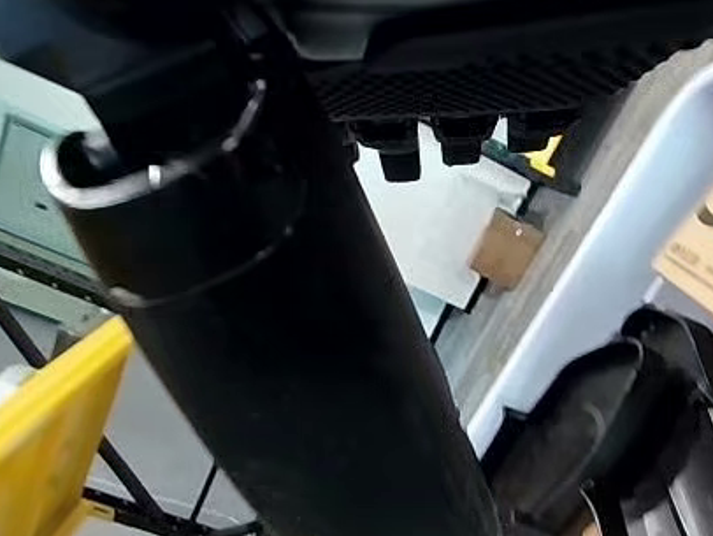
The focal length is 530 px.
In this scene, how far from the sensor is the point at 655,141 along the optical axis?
480 mm

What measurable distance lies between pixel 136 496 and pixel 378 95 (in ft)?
3.730

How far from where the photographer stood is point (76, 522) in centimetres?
99.1

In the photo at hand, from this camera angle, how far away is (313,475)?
0.066 meters

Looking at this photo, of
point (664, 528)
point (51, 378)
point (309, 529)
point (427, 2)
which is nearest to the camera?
point (427, 2)

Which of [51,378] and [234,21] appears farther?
[51,378]

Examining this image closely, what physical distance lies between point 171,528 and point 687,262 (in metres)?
1.010

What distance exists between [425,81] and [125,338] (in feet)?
2.865

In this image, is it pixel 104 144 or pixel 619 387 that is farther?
pixel 619 387

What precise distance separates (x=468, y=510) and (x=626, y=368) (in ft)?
1.241

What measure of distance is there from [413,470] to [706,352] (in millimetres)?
359

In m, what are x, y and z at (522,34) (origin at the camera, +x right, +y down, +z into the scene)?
(0.016, -0.023, 0.052)

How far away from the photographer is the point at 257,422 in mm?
63

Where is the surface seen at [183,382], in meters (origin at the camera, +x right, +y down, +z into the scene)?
(-0.020, 0.013, 0.063)

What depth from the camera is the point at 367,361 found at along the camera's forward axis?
2.46 inches

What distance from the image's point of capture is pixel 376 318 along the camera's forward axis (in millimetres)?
63

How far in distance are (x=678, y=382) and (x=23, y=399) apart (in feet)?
2.278

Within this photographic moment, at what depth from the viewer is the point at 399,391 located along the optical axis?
0.065 m

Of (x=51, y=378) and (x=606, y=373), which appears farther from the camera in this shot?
(x=51, y=378)

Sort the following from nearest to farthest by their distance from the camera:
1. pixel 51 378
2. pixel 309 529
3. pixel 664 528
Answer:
pixel 309 529, pixel 664 528, pixel 51 378

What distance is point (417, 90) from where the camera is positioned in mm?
65

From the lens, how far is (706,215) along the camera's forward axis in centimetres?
40.8

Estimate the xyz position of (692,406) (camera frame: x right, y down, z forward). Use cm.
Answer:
(23.4, 9.6, 34.2)
